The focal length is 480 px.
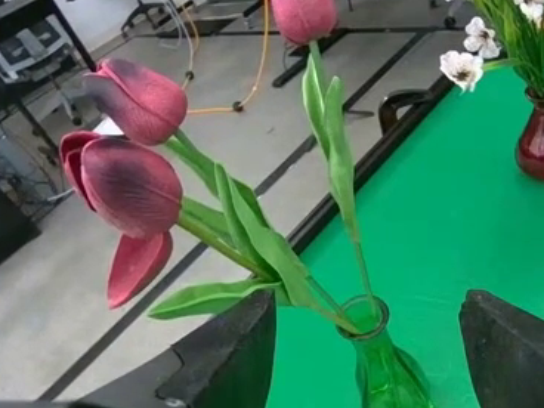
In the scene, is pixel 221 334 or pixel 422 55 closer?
pixel 221 334

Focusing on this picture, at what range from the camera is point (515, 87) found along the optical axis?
2.124ft

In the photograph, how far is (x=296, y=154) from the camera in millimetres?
2250

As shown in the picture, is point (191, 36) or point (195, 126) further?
point (191, 36)

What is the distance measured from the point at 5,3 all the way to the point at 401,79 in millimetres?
2019

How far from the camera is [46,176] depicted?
2.828m

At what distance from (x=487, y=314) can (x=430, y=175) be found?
52.6 centimetres

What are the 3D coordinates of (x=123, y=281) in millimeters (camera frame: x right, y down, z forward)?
(-60, 32, 198)

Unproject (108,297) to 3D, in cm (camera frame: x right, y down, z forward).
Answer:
(-6.7, 3.9, 20.2)

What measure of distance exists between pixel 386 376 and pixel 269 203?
5.676ft

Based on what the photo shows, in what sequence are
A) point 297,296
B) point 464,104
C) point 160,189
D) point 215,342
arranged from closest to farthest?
point 215,342, point 160,189, point 297,296, point 464,104

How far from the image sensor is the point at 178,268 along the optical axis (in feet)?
6.313

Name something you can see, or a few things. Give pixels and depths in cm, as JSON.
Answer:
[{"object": "green vase", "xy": [388, 386], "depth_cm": 32.9}]

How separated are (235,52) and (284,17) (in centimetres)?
341.6

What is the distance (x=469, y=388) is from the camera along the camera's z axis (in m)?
0.366

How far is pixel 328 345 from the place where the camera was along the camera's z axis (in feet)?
1.475

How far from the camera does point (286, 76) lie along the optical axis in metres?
2.919

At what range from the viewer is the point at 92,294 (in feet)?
6.590
